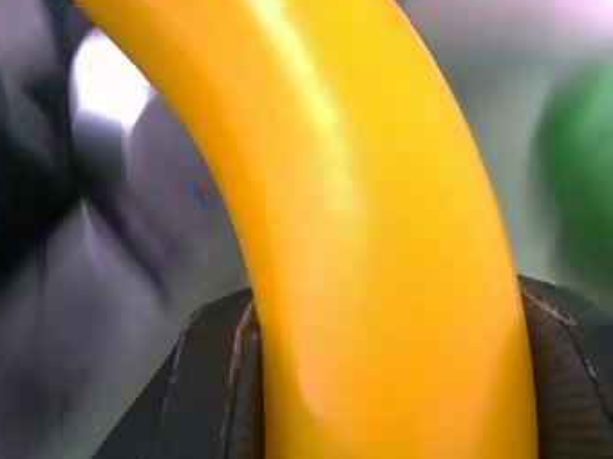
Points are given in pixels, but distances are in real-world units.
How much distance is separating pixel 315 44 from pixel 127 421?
4.8cm

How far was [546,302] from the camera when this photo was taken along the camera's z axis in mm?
80

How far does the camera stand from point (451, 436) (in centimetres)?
7.0

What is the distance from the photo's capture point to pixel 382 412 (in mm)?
71

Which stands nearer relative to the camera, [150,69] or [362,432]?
[362,432]

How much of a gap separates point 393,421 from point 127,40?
6.2cm

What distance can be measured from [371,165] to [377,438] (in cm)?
3.0

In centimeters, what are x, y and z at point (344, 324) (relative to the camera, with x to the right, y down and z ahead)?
(0.4, 1.0, 7.4)

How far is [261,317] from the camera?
0.08 m

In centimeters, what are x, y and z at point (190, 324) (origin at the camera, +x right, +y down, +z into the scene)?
(-1.3, 1.1, 8.2)

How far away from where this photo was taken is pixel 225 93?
0.09 m

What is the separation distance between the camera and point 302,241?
0.257 feet

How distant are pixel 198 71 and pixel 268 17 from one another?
1.1 cm

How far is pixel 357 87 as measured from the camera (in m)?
0.08

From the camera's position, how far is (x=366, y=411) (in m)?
0.07

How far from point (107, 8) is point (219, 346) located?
0.05m

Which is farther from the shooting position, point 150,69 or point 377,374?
point 150,69

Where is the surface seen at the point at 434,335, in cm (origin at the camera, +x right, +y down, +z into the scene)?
(1.3, 1.1, 7.3)

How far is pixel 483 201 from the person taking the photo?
85 mm

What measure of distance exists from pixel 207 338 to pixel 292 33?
0.123ft
